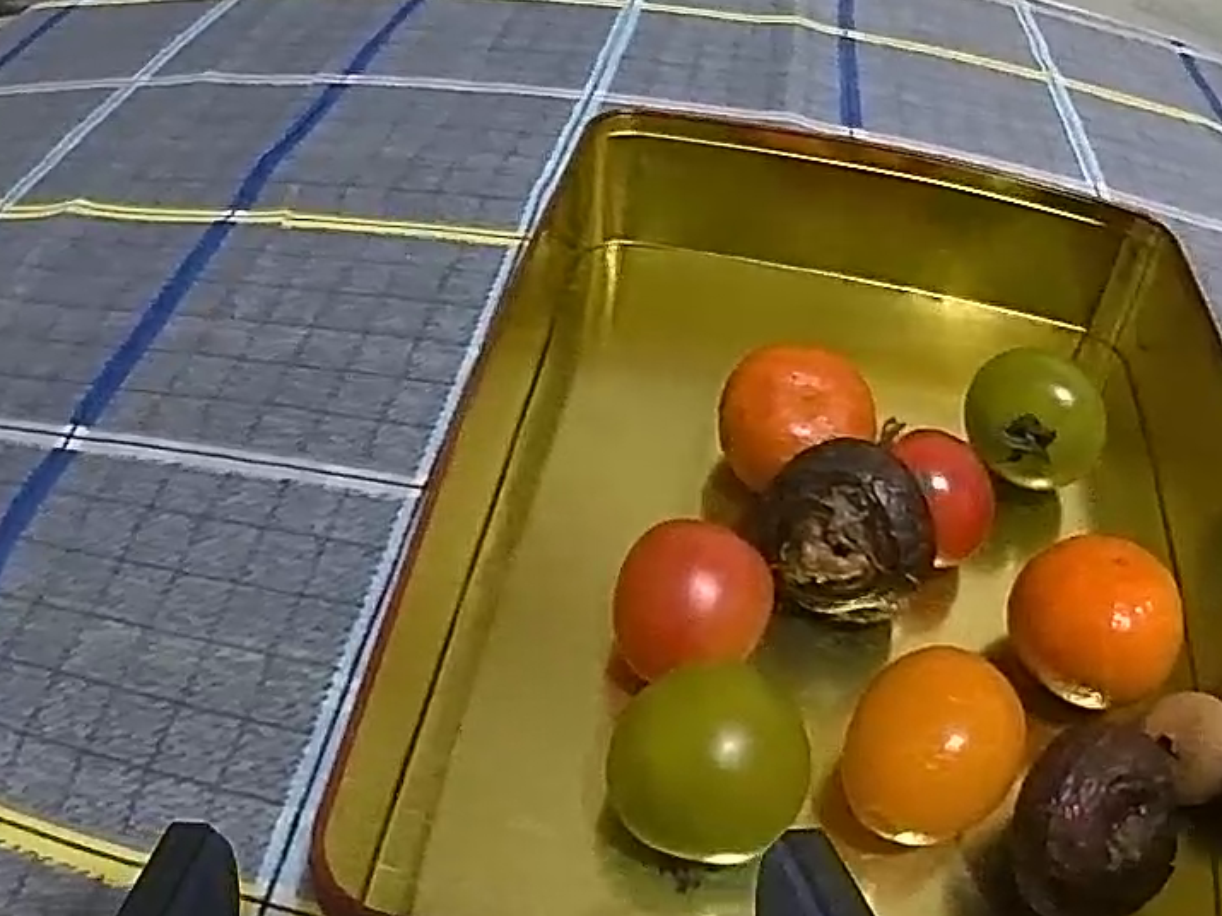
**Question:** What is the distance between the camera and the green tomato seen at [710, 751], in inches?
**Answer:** Estimated at 6.8 inches.

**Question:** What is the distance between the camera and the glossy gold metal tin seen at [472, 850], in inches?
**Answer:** Estimated at 7.8 inches.

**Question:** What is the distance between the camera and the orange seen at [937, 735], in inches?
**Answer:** Estimated at 6.9 inches.

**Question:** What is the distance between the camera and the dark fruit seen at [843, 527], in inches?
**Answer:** Estimated at 7.9 inches.

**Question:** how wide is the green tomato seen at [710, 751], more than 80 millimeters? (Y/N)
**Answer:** N

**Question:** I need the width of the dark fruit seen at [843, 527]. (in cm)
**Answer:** 3.7 centimeters wide.

